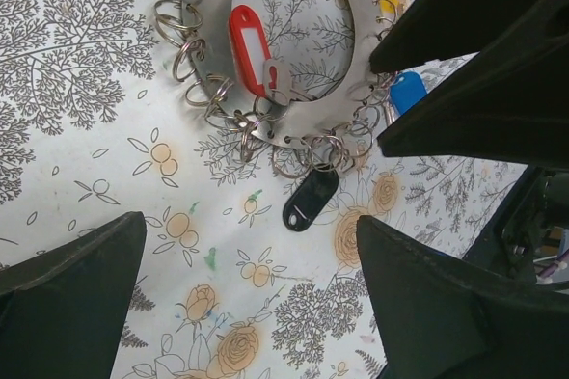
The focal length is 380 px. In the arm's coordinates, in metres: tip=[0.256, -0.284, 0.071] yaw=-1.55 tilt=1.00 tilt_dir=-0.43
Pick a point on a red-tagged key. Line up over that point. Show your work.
Red-tagged key: pixel (248, 39)
Spot straight below the gripper: (193, 211)
Gap right in the image ≈ 0.027 m
Gap up in the image ≈ 0.089 m
Image right, in the arm's axes = (cos(yaw), sin(yaw)) = (cos(-1.55), sin(-1.55)) = (0.021, -1.000)
Image up, in the arm's axes = (-sin(yaw), cos(yaw)) = (1.000, 0.021)
Move = gap right · image right + gap up · image up = 0.027 · (0.021, -1.000) + 0.089 · (1.000, 0.021) = (0.090, -0.025) m
New position = tip + move = (0.256, -0.284) + (0.090, -0.025) = (0.346, -0.309) m
Distance to move = √(0.090² + (-0.025)²) = 0.093 m
Already lined up (within 0.02 m)? 0.093 ≥ 0.02, so no
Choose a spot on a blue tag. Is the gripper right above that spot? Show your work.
Blue tag: pixel (407, 92)
Spot straight below the gripper: (193, 211)
Gap right in the image ≈ 0.147 m
Gap up in the image ≈ 0.074 m
Image right, in the arm's axes = (cos(yaw), sin(yaw)) = (cos(-1.55), sin(-1.55)) = (0.021, -1.000)
Image up, in the arm's axes = (-sin(yaw), cos(yaw)) = (1.000, 0.021)
Move = gap right · image right + gap up · image up = 0.147 · (0.021, -1.000) + 0.074 · (1.000, 0.021) = (0.077, -0.145) m
New position = tip + move = (0.256, -0.284) + (0.077, -0.145) = (0.333, -0.429) m
Distance to move = √(0.077² + (-0.145)²) = 0.164 m
Lined up (within 0.02 m)? 0.164 ≥ 0.02, so no
